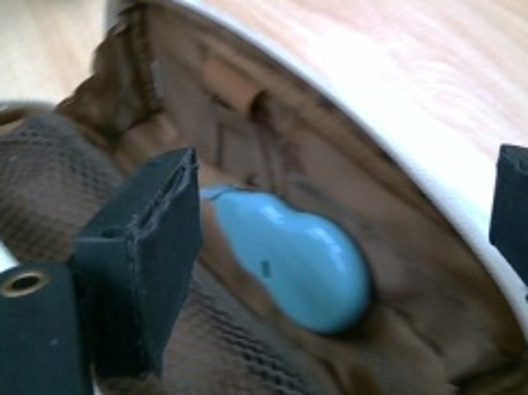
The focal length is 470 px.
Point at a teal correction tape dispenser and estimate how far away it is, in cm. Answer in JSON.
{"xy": [294, 250], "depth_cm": 19.4}
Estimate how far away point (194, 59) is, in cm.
18.7
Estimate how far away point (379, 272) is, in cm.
18.3
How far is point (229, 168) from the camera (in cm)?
23.3
